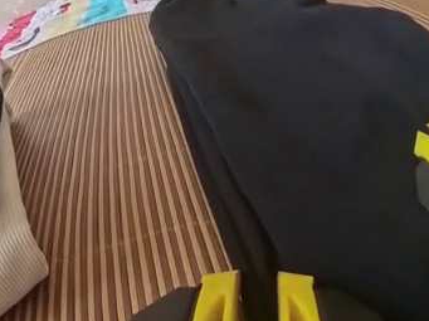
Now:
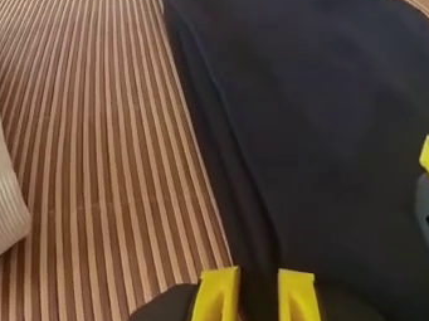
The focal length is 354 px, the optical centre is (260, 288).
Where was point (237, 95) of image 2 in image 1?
[227, 128]
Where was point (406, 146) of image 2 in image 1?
[401, 143]
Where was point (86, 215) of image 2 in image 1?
[101, 255]
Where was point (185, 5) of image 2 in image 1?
[180, 60]
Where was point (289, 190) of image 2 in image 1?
[279, 202]
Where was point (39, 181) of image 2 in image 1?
[61, 233]
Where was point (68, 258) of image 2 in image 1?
[85, 292]
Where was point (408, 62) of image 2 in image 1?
[392, 62]
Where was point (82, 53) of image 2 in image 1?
[97, 120]
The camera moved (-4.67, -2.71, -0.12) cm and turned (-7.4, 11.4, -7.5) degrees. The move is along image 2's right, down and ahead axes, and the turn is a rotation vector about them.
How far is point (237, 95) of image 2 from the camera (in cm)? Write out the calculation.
Same point in image 1: (227, 128)
Lens distortion: too large to triangulate
Estimated depth ~ 27.9 cm
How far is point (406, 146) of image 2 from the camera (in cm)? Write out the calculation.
Same point in image 1: (401, 143)
Lens distortion: too large to triangulate
Estimated depth ~ 27.5 cm
